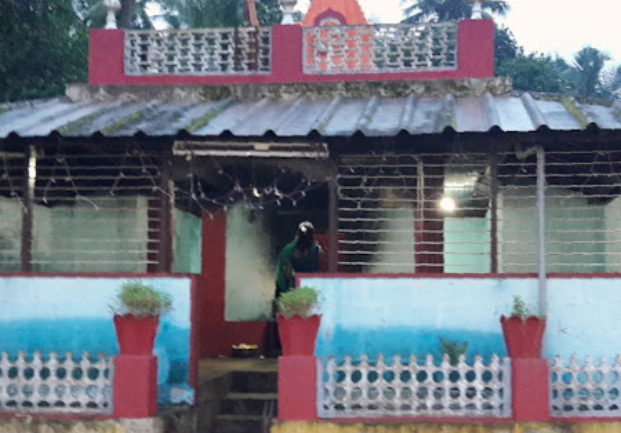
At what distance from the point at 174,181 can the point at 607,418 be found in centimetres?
480

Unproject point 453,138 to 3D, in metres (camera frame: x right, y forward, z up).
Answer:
(1.33, 8.15, 0.73)

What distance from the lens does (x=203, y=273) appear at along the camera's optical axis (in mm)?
11843

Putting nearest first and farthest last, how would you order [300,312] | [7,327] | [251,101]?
[300,312], [7,327], [251,101]

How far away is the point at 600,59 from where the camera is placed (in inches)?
1647

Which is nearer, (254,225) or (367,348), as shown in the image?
(367,348)

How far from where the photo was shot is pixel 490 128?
25.4 feet

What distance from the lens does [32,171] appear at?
8.78 m

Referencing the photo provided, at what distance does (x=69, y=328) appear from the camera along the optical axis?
8.56 meters

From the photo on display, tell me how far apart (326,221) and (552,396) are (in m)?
5.03

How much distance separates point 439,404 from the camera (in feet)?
24.9

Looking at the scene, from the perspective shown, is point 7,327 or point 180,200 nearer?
point 7,327

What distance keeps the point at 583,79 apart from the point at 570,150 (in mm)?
35432

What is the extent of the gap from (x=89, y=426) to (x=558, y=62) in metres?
40.0

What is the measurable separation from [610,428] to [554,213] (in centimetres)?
377

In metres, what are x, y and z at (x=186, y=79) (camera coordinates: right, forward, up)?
(-1.52, 10.63, 1.69)

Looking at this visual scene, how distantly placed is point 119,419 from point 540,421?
350cm

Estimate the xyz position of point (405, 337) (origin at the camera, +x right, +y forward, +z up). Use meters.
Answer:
(0.90, 8.32, -1.15)

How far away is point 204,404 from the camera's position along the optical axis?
8.61 m

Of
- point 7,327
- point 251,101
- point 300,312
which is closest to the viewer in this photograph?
point 300,312

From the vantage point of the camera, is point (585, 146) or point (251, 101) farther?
point (251, 101)

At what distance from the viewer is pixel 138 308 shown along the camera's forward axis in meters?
7.26

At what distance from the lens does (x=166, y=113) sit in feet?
31.3
